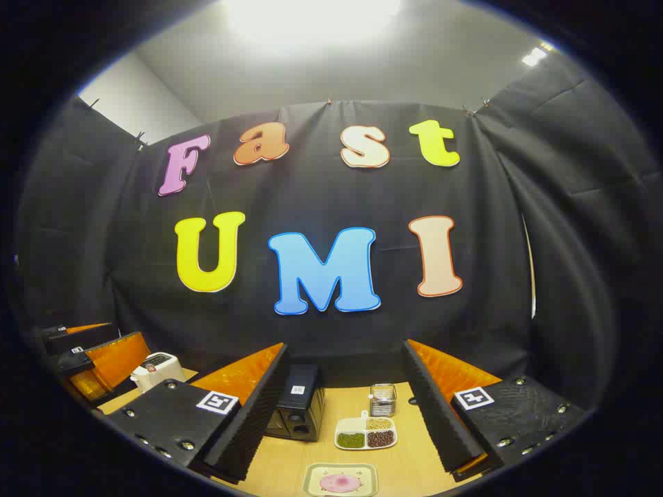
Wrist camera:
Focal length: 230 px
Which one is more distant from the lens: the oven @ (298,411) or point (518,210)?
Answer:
point (518,210)
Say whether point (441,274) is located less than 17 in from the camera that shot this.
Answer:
No
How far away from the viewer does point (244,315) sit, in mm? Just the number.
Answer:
744
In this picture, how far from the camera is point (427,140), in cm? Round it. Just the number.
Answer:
90
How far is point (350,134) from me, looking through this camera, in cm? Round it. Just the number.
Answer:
91
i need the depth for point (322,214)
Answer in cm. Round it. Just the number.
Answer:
81
